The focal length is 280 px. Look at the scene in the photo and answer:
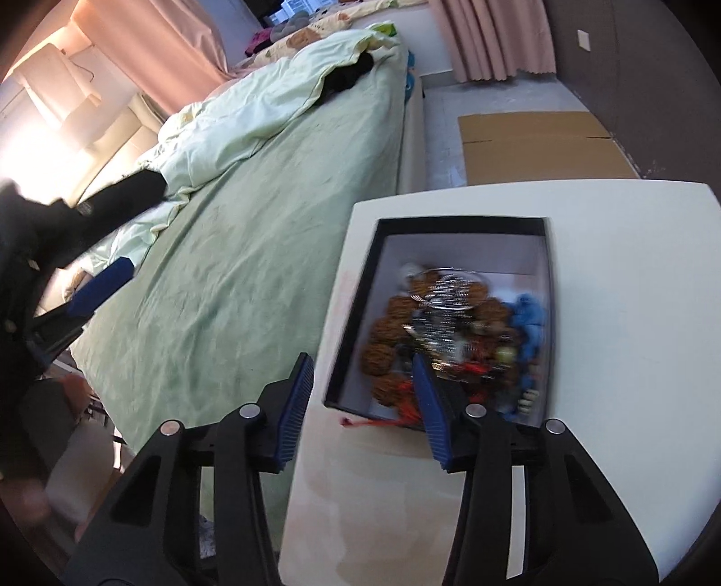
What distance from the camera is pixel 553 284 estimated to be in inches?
4.35

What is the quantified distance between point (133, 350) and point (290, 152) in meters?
0.47

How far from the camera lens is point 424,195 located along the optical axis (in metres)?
0.25

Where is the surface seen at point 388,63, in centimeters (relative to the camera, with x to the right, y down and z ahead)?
(8.0, -65.6, 60.9)

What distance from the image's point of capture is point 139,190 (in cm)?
7.5

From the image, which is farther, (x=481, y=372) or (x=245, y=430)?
(x=481, y=372)

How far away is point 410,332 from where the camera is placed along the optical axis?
0.518 feet

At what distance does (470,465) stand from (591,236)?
201mm

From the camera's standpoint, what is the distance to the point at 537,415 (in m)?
0.09

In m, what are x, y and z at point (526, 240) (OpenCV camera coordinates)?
(0.096, -0.028, 0.139)

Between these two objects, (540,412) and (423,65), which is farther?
(423,65)

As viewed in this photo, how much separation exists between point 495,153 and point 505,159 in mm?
54

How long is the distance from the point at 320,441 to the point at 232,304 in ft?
0.62

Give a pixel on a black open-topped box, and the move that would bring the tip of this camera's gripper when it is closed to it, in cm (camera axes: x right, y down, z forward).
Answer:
(450, 252), offset (5.8, -6.0, 4.7)

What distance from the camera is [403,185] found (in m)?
0.54

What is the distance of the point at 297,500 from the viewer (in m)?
0.15

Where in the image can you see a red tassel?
(374, 421)

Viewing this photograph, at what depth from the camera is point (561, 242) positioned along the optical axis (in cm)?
17.1

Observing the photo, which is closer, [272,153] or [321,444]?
[321,444]

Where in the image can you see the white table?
(631, 315)
